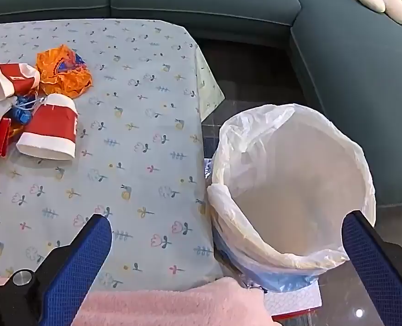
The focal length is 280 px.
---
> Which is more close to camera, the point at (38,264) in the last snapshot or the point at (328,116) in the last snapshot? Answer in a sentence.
Of the two, the point at (38,264) in the last snapshot and the point at (328,116) in the last snapshot, the one nearest the camera is the point at (38,264) in the last snapshot.
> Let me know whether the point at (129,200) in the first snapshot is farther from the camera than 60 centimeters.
no
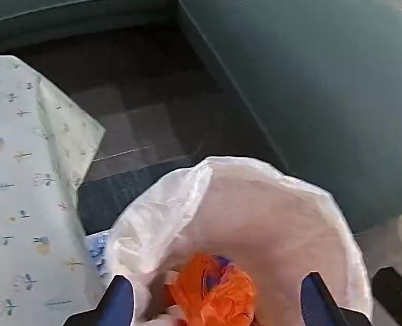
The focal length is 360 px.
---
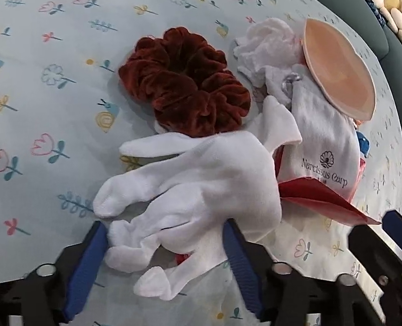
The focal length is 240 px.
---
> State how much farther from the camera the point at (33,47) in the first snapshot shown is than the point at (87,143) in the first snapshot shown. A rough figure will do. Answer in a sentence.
The depth gap between the point at (87,143) in the first snapshot shown and the farther point at (33,47) in the first snapshot shown is 10 centimeters.
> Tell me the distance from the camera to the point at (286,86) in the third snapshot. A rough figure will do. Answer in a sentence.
In camera coordinates, the point at (286,86) in the third snapshot has a depth of 16 centimeters.
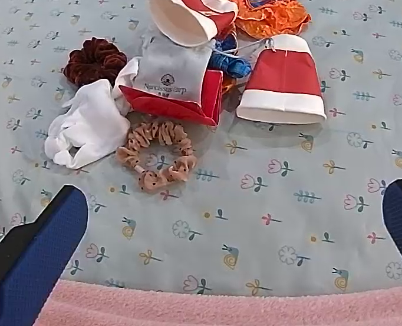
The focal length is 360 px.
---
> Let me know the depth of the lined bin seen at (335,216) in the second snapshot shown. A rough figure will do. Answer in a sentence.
The photo places the lined bin seen at (335,216) in the second snapshot shown at a depth of 35 centimeters.
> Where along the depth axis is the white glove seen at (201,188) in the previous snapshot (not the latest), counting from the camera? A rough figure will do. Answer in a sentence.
From the lens, the white glove seen at (201,188) in the previous snapshot (not the latest) is about 11 centimeters away.
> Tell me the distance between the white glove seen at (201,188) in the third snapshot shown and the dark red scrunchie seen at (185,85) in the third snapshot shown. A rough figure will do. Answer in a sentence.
The distance from the white glove seen at (201,188) in the third snapshot shown to the dark red scrunchie seen at (185,85) in the third snapshot shown is 6 centimeters.
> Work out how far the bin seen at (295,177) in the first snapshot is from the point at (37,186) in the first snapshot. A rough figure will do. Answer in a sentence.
The estimated distance from the point at (37,186) in the first snapshot to the bin seen at (295,177) in the first snapshot is 44 centimeters.
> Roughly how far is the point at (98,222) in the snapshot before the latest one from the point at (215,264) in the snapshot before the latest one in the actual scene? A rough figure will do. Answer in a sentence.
The point at (98,222) in the snapshot before the latest one and the point at (215,264) in the snapshot before the latest one are 7 centimeters apart.
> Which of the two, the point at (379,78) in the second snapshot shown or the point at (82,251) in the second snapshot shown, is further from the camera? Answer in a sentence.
Between the point at (82,251) in the second snapshot shown and the point at (379,78) in the second snapshot shown, the one that lies farther from the camera is the point at (379,78) in the second snapshot shown.
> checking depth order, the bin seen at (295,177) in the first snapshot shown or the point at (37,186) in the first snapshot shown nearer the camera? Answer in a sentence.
Of the bin seen at (295,177) in the first snapshot shown and the point at (37,186) in the first snapshot shown, the camera is closer to the point at (37,186) in the first snapshot shown.
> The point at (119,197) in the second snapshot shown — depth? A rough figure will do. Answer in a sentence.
The camera is separated from the point at (119,197) in the second snapshot shown by 83 centimeters.
